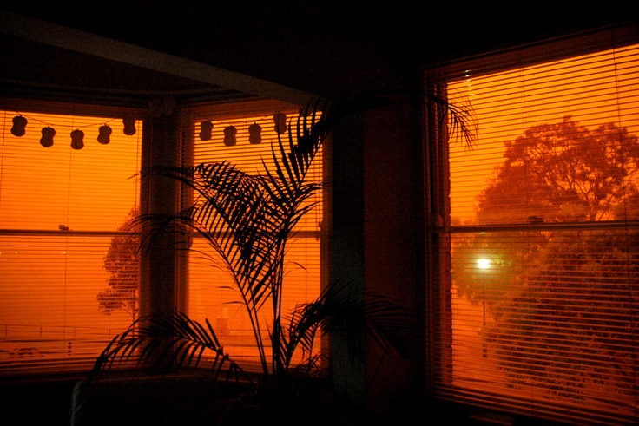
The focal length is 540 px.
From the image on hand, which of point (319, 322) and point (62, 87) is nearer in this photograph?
point (319, 322)

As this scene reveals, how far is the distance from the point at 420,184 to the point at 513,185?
0.49 meters

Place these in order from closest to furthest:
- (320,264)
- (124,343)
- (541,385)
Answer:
(124,343)
(541,385)
(320,264)

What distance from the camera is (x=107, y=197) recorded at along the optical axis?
3.45 m

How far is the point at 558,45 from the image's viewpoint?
2561mm

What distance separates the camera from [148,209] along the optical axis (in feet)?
11.5

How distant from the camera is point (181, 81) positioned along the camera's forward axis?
11.2 ft

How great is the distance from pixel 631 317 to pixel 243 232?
1.69 meters

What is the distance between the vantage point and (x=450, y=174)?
2844 mm

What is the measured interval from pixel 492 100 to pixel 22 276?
2880 mm

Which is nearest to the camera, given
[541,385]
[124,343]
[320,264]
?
[124,343]

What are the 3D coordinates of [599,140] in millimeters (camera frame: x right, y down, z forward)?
(1254, -327, 2418)

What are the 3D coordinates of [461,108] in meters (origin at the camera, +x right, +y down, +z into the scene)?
(0.74, -0.54, 2.80)

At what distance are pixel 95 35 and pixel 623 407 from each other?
2568 millimetres

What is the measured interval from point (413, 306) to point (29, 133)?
2.57 m

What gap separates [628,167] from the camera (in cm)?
235

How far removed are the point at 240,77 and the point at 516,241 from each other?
150cm

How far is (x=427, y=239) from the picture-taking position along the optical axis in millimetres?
2867

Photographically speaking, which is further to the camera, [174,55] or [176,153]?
[176,153]

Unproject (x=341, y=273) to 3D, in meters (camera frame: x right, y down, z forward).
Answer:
(0.11, 0.31, 2.75)

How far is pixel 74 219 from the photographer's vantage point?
11.1 feet

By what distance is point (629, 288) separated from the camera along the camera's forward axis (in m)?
2.31

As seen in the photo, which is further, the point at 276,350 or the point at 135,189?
the point at 135,189
